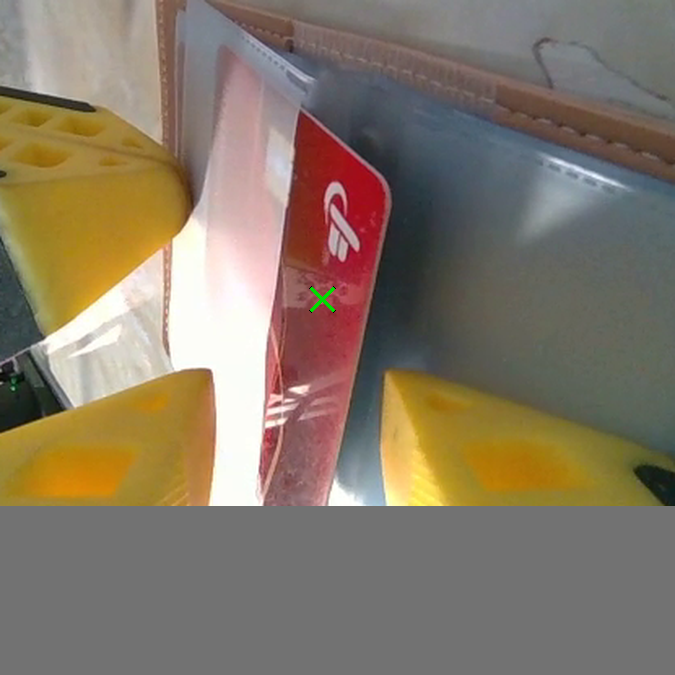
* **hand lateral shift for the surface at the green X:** right: 0.3 centimetres
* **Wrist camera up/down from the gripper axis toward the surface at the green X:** up
